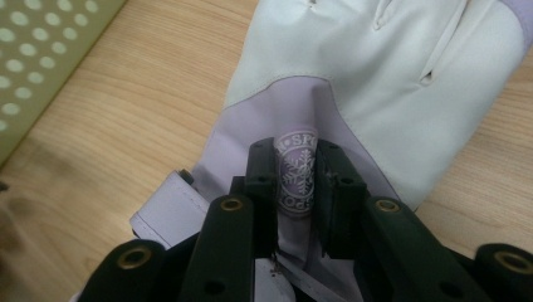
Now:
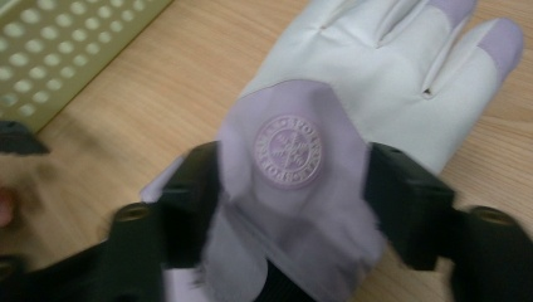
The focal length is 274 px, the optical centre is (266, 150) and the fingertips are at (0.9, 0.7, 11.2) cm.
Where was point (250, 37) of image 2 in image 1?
[221, 25]
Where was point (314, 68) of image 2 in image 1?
[309, 59]
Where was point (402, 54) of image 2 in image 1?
[405, 31]
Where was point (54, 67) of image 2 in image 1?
[7, 89]
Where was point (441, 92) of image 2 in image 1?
[443, 74]
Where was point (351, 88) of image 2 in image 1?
[351, 80]
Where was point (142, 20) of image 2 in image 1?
[99, 23]
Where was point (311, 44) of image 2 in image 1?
[301, 26]
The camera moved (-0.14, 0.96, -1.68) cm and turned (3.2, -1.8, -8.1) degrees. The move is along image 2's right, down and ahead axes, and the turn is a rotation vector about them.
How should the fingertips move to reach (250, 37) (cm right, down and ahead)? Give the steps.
Match in image 1: (221, 25)
Lens distortion: small
Corrected for the turn = (221, 25) rotated by (-3.2, 1.8, 8.1) degrees = (247, 39)
Disparity in x = 247 - 250 = -3 px, too small to triangulate
Depth by eye ≈ 24.5 cm
Right of the camera = (x - centre x) × depth / focal length = (250 - 266) × 24.5 / 274 = -1.4 cm
Down from the camera = (y - centre y) × depth / focal length = (37 - 150) × 24.5 / 274 = -10.1 cm
From the fingertips = (right, down, depth) - fingertips = (-1.4, -10.1, 24.5) - (0.9, 0.7, 11.2) = (-2.3, -10.8, 13.3) cm
If I closed now, would that point be between the fingertips? no
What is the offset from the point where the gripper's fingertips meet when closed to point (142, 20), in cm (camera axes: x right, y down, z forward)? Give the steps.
Match in image 1: (99, 23)
Lens distortion: small
Corrected for the turn = (99, 23) rotated by (-3.2, 1.8, 8.1) degrees = (132, 23)
Disparity in x = 132 - 142 = -10 px
Pixels from centre = 132 - 266 = -134 px
Depth = (focal length × move right - pixels from centre × move ahead) / disparity = (274 × (-0.14) - (-134) × (-1.68)) / (-10) = (-38.36 - 225.12) / (-10) = -263.48 / (-10) = 26.3 cm
Right of the camera ≈ -12.0 cm
Down from the camera ≈ -12.6 cm
From the fingertips = (right, down, depth) - fingertips = (-12.0, -12.6, 26.3) - (0.9, 0.7, 11.2) = (-12.9, -13.3, 15.1) cm
If I closed now, would that point be between the fingertips? no
